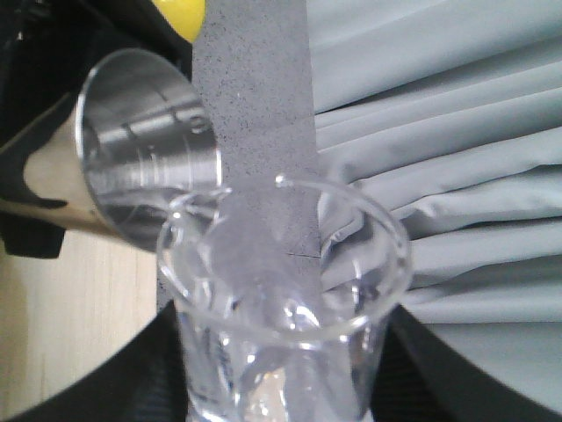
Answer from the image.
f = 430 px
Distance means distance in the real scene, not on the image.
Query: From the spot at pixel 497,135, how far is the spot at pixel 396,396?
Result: 47.6 centimetres
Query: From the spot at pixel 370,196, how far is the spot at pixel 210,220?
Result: 46.1 centimetres
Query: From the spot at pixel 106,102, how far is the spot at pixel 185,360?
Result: 6.1 centimetres
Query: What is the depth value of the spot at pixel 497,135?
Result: 49.5 centimetres
